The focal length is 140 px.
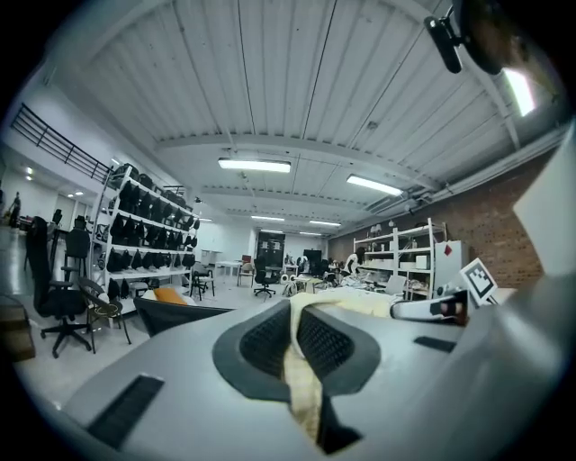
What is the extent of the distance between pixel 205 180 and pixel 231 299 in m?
3.180

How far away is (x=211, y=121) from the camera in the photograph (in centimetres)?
149.0

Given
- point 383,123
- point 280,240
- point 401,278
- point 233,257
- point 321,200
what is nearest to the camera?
point 383,123

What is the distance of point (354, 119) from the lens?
1.373 m

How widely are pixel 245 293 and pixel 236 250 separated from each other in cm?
156.1

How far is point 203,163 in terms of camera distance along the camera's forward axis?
246.6 centimetres

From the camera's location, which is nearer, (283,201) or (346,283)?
(346,283)

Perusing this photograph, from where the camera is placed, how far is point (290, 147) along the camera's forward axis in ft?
5.958

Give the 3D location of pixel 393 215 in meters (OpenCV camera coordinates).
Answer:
(3.248, -0.503, 3.664)

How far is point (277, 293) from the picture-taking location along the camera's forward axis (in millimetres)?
3965

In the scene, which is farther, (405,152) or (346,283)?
(346,283)

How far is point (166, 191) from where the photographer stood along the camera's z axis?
1993 mm

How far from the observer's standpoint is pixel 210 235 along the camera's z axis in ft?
14.767

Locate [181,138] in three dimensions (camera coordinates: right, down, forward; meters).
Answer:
(-1.895, -1.623, 1.691)

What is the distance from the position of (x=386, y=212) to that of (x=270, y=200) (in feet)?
11.881

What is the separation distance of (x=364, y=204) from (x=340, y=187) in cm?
134.3

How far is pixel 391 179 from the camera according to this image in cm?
246.8
